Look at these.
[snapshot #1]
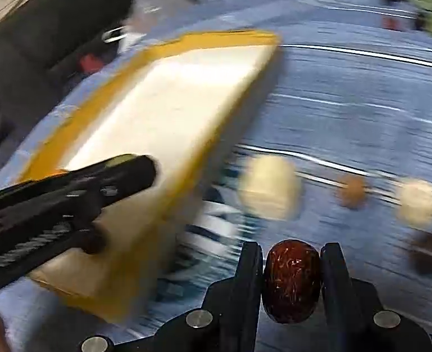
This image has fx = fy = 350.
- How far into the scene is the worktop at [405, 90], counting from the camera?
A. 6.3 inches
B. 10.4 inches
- B. 10.4 inches
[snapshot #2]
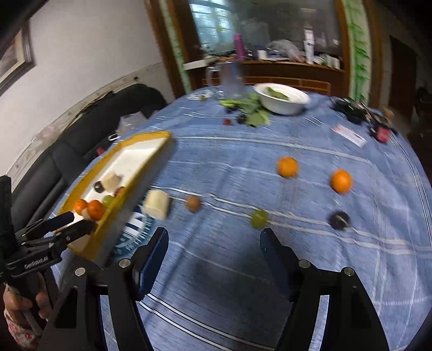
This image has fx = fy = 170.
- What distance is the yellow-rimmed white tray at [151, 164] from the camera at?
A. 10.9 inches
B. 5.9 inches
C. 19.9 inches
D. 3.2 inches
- A. 10.9 inches
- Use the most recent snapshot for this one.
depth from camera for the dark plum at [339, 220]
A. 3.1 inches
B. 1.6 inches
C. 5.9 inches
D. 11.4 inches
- C. 5.9 inches
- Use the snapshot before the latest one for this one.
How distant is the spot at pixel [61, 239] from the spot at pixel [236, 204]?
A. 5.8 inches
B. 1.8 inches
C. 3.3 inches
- A. 5.8 inches
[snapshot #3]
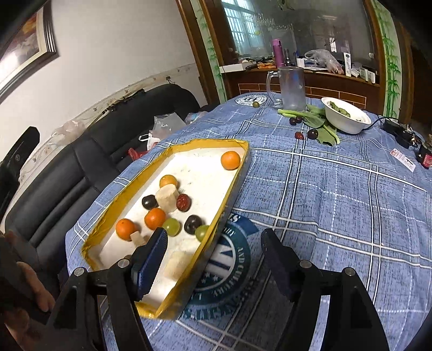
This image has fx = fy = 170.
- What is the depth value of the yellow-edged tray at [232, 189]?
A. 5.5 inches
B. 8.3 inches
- B. 8.3 inches
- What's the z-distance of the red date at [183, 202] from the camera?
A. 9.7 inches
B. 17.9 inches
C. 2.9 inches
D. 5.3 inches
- A. 9.7 inches
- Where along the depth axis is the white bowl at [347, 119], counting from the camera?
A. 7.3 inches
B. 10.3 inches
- B. 10.3 inches
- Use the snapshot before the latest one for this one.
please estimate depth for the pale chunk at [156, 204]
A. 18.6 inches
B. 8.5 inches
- B. 8.5 inches
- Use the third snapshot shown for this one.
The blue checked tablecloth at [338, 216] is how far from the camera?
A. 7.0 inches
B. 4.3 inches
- A. 7.0 inches
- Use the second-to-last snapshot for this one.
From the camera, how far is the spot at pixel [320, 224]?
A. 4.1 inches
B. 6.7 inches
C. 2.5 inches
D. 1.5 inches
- B. 6.7 inches
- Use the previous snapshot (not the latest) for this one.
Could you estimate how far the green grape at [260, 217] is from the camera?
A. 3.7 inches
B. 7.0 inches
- B. 7.0 inches
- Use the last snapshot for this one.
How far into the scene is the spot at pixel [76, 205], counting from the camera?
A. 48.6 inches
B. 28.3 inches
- B. 28.3 inches
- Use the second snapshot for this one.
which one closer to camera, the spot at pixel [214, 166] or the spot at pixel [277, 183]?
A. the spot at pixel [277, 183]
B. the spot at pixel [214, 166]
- A. the spot at pixel [277, 183]
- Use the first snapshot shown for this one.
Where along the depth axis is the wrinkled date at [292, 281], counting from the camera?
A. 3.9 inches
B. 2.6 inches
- A. 3.9 inches
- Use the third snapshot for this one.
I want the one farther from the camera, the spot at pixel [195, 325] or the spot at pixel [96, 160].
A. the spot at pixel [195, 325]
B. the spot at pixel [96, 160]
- B. the spot at pixel [96, 160]
